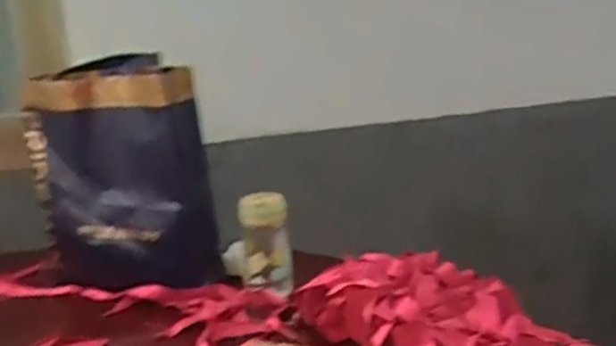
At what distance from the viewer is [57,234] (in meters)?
1.01

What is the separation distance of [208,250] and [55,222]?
0.25m

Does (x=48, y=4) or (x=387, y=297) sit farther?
(x=48, y=4)

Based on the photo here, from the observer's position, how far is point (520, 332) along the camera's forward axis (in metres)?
0.61

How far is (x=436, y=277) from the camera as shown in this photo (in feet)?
2.35

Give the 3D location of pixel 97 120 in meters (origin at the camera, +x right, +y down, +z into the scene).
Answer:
(-0.307, -0.076, 0.929)

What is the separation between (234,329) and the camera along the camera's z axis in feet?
2.66

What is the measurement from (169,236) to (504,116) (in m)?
1.13

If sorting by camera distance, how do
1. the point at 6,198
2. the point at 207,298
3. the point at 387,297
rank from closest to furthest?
the point at 387,297
the point at 207,298
the point at 6,198

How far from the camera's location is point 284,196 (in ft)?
3.11

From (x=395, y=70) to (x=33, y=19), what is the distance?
0.94 metres

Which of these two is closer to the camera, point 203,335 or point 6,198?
point 203,335

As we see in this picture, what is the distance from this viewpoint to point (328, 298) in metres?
0.76

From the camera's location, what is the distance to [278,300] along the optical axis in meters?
0.91

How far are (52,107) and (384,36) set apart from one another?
0.68 metres

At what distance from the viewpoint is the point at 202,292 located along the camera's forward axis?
92.4cm

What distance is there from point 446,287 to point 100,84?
0.56 metres

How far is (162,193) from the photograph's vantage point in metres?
0.91

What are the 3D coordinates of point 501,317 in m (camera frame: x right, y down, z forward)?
(0.193, 0.145, 0.635)

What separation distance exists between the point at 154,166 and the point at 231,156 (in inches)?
5.91

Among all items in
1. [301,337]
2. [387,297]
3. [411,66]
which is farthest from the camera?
[301,337]

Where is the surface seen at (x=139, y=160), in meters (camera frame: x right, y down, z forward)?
(-0.238, -0.017, 0.900)

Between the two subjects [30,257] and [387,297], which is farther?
[30,257]
